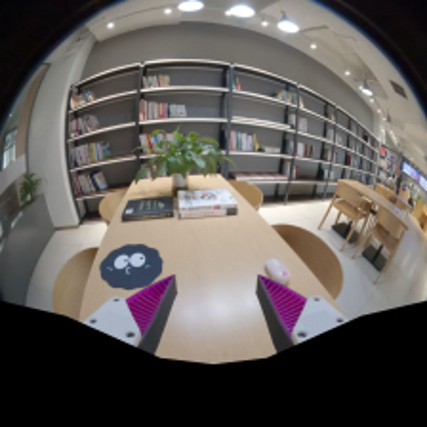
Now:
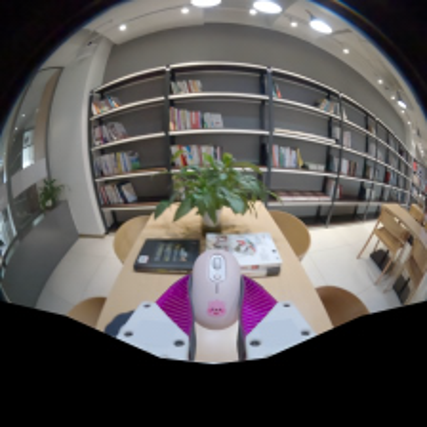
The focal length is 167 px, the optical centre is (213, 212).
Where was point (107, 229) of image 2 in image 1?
[81, 219]
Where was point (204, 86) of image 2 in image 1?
[172, 81]
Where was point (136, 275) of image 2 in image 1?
[124, 224]
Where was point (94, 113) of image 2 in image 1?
[71, 107]
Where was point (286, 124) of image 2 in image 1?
[244, 113]
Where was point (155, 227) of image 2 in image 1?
[133, 194]
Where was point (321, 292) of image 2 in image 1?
[277, 229]
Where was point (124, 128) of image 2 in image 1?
[98, 120]
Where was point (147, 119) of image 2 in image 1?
[119, 111]
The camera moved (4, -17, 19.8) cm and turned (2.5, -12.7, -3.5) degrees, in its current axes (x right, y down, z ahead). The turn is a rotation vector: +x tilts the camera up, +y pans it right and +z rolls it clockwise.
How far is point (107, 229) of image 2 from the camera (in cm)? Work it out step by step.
Match in image 1: (81, 219)
Lens distortion: too large to triangulate
Depth by eye ≈ 216.1 cm
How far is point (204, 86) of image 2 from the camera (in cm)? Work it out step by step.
Match in image 1: (172, 81)
Lens distortion: too large to triangulate
Depth by eye ≈ 161.1 cm
